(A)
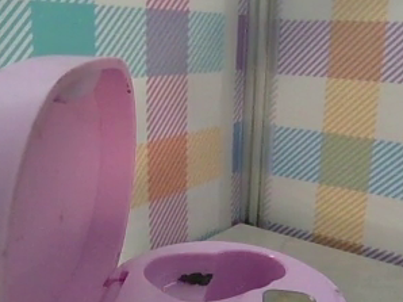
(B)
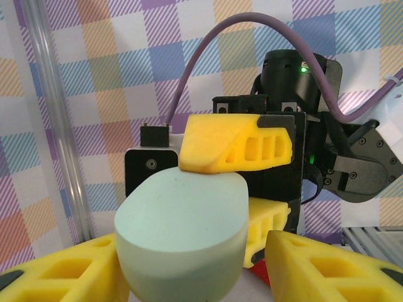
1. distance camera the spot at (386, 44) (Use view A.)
796 mm
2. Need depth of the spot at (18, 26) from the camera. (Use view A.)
560 mm
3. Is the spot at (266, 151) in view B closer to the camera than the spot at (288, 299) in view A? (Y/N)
N
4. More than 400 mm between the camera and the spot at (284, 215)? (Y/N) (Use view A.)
Y
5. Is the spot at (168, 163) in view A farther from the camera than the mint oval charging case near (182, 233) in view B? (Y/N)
Y
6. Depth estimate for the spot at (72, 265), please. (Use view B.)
69 mm
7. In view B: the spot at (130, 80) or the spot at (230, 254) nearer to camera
the spot at (230, 254)
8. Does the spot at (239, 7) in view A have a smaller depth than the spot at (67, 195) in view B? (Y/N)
N
